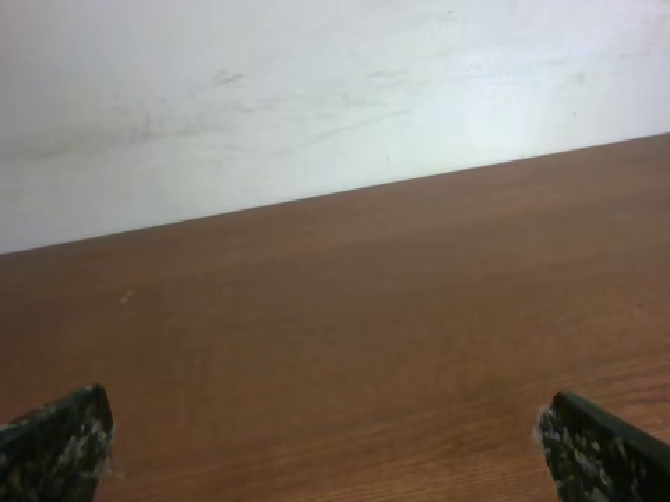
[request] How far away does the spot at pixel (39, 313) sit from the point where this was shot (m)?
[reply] 0.478 metres
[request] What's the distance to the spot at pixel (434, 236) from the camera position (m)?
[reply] 0.493 metres
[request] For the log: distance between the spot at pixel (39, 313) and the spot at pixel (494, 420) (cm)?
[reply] 45.8 centimetres
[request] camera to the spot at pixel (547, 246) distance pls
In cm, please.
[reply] 44.4 centimetres
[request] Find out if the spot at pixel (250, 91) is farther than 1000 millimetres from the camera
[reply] no
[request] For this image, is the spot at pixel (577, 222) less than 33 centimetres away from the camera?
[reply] no
